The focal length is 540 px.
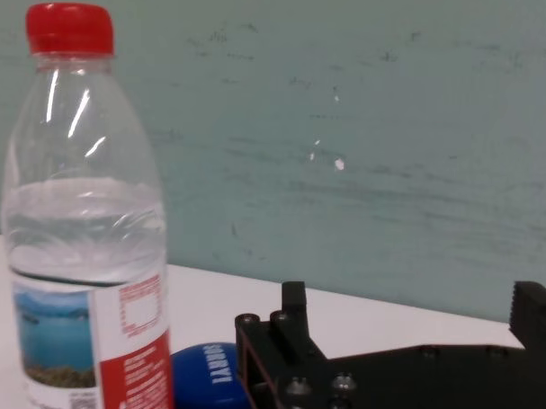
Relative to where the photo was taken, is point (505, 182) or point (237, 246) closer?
point (505, 182)

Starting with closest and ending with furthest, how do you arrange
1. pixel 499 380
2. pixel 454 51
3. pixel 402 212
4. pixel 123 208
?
pixel 499 380 < pixel 123 208 < pixel 454 51 < pixel 402 212

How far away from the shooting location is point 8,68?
0.604 metres

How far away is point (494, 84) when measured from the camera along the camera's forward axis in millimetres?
425

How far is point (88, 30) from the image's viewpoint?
0.675 feet

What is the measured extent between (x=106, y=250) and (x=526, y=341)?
0.485 ft

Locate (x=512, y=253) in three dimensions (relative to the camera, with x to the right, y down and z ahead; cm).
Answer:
(19.7, 4.1, 44.9)

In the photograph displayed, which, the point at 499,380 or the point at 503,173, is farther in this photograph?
the point at 503,173

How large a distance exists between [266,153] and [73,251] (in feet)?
1.057

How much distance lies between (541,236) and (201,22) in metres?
0.348

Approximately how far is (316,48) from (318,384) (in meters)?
0.402

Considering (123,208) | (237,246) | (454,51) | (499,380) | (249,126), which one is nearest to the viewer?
(499,380)

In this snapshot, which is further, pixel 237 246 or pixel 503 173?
pixel 237 246

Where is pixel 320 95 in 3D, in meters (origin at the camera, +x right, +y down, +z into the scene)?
(0.042, -0.095, 0.479)

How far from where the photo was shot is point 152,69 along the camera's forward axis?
53.7 cm

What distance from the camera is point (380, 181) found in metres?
0.476

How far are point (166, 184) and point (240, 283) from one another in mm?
128

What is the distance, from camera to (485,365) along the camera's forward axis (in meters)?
0.117

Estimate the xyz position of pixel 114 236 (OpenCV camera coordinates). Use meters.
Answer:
(-0.061, 0.012, 0.210)

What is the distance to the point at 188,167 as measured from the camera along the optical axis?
54.7cm

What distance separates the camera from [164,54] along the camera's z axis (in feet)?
1.732

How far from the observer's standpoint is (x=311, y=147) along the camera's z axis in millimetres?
493

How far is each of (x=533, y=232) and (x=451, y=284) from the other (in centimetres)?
8.0
